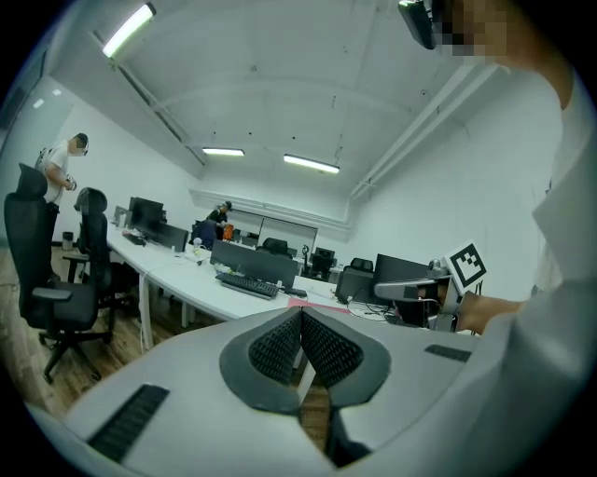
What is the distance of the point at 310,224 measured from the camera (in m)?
4.283

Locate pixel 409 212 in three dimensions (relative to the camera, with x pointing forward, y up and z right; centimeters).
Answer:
(177.3, 37.6, 165.0)

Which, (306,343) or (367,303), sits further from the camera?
(367,303)

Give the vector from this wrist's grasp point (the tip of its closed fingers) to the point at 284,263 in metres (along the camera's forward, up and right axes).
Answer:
(1.049, -0.159, -0.138)

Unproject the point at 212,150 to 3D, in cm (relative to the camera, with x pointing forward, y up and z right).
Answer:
(274.9, 211.7, -210.4)

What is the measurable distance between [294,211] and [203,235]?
2.396 m

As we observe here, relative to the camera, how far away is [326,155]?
10.090 feet

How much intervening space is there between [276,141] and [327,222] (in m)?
2.493

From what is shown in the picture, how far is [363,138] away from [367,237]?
82.91 inches

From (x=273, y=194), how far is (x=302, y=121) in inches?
87.58

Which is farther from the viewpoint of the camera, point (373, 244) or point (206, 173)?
point (206, 173)

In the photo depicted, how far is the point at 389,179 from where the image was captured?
8.271 feet

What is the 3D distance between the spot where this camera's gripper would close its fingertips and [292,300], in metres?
0.903

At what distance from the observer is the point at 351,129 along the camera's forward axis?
7.116 ft

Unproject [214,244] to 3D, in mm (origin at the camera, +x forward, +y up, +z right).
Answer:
(1179, -61, -787)

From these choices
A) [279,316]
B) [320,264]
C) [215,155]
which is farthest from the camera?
[215,155]

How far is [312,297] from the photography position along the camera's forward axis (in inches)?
42.39

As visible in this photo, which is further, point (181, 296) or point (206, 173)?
point (206, 173)

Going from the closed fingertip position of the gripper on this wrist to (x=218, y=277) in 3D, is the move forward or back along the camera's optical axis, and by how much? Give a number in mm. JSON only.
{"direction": "forward", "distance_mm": 758}

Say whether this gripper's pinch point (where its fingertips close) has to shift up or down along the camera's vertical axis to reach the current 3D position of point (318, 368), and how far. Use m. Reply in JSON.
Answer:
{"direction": "down", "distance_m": 0.038}

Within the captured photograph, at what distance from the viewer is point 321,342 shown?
3.15 inches

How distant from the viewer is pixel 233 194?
13.653 feet

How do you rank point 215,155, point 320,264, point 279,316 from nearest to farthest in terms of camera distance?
point 279,316, point 320,264, point 215,155

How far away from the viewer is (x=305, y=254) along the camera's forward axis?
282.4 centimetres

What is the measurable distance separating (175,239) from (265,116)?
2783mm

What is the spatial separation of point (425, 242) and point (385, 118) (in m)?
2.073

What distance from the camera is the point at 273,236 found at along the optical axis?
4.410 meters
